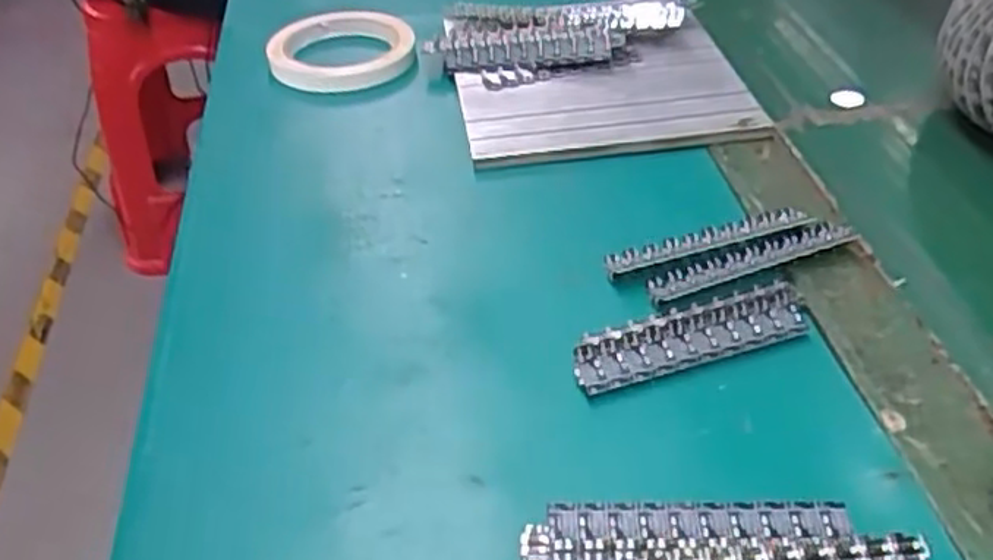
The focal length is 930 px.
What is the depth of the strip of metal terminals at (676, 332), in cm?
41.8
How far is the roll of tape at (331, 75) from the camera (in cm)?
65.0
